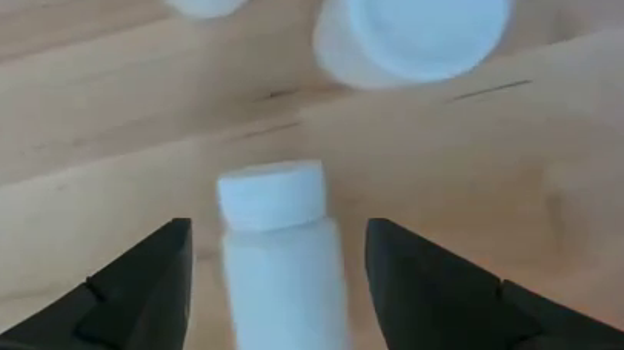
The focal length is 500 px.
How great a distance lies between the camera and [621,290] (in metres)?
0.22

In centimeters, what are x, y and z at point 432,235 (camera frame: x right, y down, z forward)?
(4.6, 2.4, 20.6)

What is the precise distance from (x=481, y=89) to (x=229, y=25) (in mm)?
100

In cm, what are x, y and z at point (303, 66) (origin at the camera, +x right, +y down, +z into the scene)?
(-0.4, -4.1, 19.0)

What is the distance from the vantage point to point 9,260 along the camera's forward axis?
0.584 feet

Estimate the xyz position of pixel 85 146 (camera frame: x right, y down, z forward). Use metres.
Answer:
(-0.085, -0.011, 0.179)

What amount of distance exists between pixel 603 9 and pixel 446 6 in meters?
0.12

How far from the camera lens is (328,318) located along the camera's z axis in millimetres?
162

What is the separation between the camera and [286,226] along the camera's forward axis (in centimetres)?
15.6

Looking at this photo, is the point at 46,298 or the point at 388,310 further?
the point at 46,298

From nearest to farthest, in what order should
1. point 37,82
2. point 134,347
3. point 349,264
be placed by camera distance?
point 134,347 < point 37,82 < point 349,264

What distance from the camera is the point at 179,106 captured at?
18.4 centimetres

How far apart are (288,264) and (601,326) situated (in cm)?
9.8

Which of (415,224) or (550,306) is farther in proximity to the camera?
(415,224)

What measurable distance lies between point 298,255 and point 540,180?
0.11 meters

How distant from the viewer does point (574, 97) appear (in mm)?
210

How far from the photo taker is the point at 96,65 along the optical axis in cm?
17.7

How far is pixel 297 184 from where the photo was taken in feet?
0.51

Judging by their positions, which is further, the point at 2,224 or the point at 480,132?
the point at 480,132

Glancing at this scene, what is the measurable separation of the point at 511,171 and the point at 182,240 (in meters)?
0.15

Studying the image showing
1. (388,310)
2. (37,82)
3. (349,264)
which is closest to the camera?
(388,310)

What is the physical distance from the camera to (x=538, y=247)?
213 millimetres
